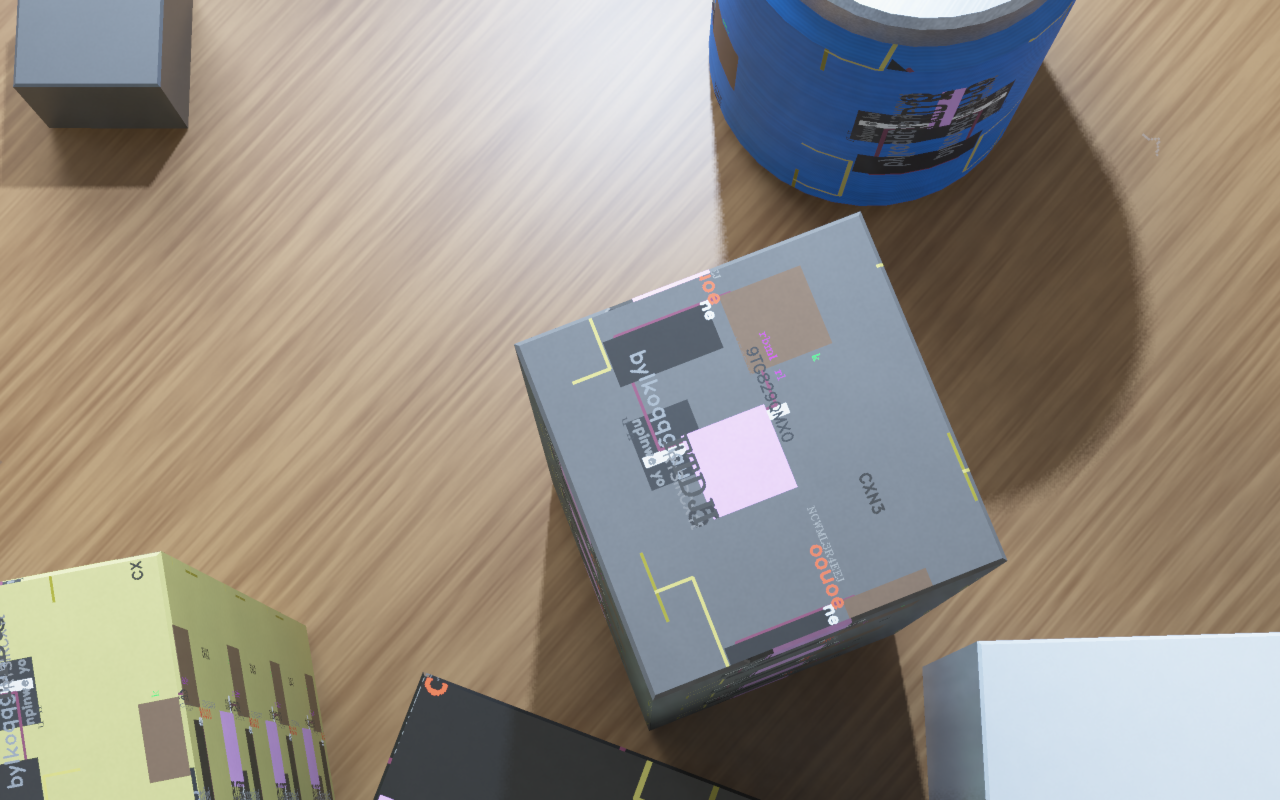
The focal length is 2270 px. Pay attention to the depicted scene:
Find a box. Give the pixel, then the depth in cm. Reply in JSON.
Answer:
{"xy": [756, 469], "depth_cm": 41.5}

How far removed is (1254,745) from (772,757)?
14.1cm

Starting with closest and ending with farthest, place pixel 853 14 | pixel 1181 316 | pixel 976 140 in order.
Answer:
pixel 853 14 → pixel 976 140 → pixel 1181 316

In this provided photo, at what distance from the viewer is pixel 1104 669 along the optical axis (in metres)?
0.49

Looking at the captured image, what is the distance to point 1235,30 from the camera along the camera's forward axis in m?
0.62

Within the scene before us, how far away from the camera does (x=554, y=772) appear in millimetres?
514

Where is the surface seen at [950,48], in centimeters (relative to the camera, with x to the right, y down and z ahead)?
(6.8, -7.7, 49.5)

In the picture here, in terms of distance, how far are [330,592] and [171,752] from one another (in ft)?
0.62

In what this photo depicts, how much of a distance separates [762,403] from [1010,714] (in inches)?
4.64

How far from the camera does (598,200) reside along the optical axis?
0.62 metres

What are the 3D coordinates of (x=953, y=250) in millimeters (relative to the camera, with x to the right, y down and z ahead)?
(85, -40, 614)

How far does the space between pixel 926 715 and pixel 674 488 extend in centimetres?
19.8

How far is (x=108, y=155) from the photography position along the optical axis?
2.030ft

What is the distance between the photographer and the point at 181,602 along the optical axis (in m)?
0.43

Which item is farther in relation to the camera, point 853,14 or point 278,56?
point 278,56

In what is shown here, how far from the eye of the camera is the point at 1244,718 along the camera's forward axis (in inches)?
19.42

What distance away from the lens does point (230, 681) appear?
464 mm

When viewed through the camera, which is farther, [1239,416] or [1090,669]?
[1239,416]
